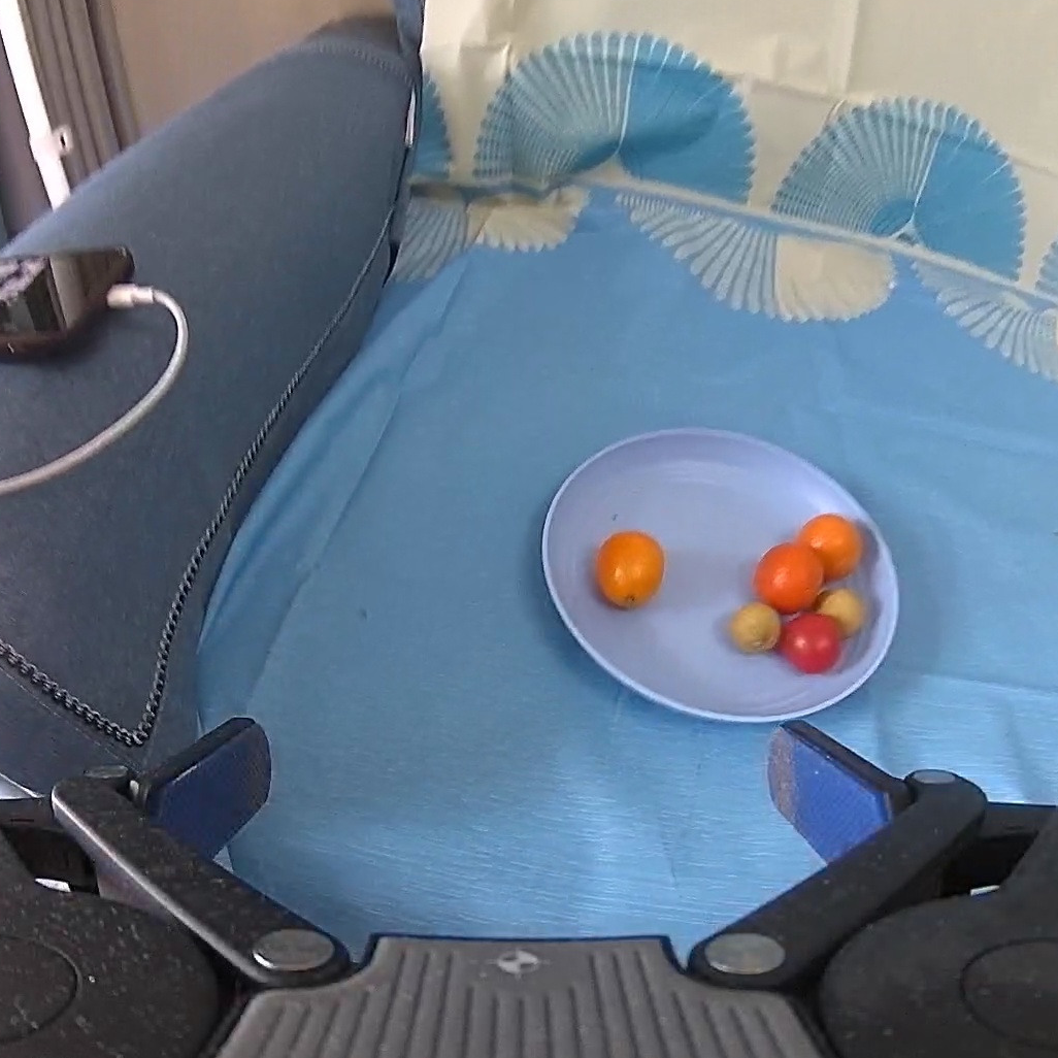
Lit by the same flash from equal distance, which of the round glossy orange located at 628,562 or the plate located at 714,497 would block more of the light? The plate
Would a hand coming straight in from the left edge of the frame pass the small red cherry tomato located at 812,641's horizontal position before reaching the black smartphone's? No
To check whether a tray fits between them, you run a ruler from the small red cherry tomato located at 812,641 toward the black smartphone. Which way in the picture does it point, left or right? Left
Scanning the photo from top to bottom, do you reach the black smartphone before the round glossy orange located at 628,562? Yes
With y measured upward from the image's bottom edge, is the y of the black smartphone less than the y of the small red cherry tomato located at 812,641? No
